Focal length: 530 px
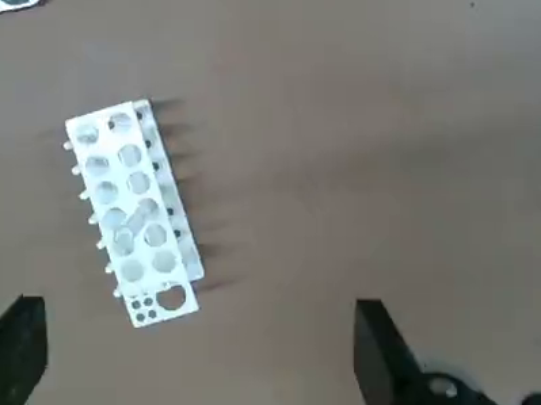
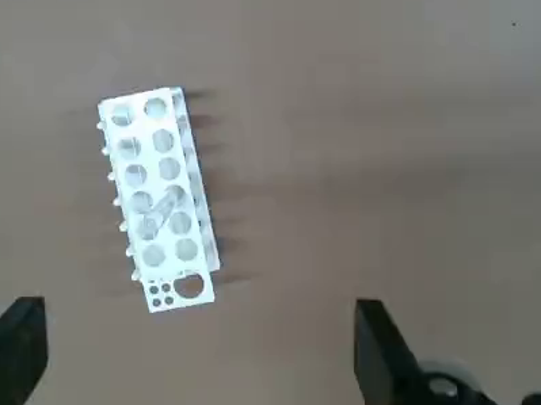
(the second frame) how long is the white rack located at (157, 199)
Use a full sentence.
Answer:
The object referred to as the white rack located at (157, 199) is roughly 22.5 centimeters long.
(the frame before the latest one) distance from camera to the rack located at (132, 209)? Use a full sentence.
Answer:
Seen from the camera, the rack located at (132, 209) lies at a depth of 52.5 centimeters.
